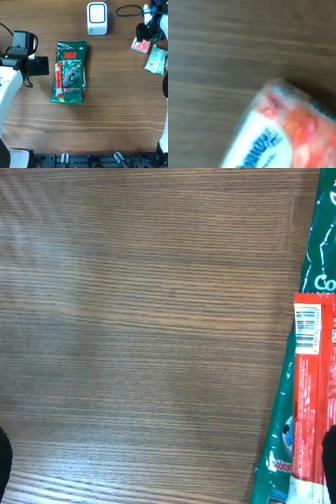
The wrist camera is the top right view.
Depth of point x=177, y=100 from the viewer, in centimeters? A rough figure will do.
16cm
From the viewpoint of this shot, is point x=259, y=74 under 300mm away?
yes
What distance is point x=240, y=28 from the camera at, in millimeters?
143mm
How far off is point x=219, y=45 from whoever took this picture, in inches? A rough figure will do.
6in
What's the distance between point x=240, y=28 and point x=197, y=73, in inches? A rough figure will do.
1in
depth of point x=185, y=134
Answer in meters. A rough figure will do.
0.16m
